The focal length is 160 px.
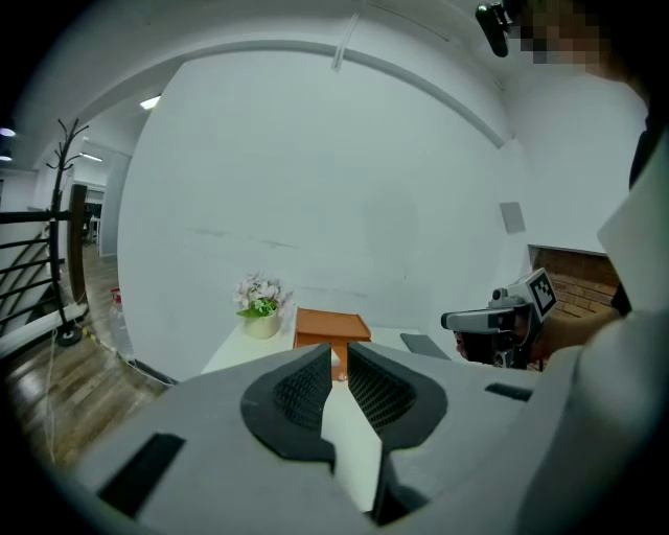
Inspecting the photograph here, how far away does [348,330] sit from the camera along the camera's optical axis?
50.2 centimetres

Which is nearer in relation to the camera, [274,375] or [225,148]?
[274,375]

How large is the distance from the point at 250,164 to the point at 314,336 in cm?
69.0

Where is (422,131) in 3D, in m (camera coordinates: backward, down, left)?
(-0.596, -0.694, -0.446)

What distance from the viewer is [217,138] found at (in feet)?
1.564

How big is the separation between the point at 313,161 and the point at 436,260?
72.5 centimetres

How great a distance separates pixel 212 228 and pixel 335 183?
0.533 metres

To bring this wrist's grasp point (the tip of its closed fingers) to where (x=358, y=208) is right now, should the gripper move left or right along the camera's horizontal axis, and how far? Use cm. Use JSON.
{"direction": "right", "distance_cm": 8.4}

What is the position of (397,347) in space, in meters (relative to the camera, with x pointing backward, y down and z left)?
(-0.563, 0.322, -0.247)

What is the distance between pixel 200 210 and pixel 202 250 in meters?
0.169

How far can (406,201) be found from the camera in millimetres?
641

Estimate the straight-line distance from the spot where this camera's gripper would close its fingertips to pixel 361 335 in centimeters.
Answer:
42.1

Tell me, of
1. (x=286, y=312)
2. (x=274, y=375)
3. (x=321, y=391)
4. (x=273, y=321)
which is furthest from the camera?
(x=273, y=321)

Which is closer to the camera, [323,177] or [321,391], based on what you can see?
[321,391]

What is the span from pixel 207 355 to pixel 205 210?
707 mm

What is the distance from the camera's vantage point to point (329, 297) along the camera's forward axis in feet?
2.148

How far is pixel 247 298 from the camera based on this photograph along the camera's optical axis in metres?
0.411

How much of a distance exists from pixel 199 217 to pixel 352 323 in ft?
2.487

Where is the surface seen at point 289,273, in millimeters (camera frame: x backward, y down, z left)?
(-616, 27, 185)

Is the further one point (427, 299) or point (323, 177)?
point (427, 299)

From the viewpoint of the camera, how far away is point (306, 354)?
0.089 m

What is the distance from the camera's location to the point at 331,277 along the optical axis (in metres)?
0.644

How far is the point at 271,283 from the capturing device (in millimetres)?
506

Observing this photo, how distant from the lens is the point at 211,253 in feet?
1.830

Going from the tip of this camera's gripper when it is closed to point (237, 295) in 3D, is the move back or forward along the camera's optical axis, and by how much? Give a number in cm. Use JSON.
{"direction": "forward", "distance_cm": 29.9}

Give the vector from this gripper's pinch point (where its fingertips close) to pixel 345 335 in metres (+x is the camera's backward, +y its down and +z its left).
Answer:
(-0.364, 0.166, -0.024)

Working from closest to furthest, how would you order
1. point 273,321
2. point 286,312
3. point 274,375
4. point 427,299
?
1. point 274,375
2. point 286,312
3. point 273,321
4. point 427,299
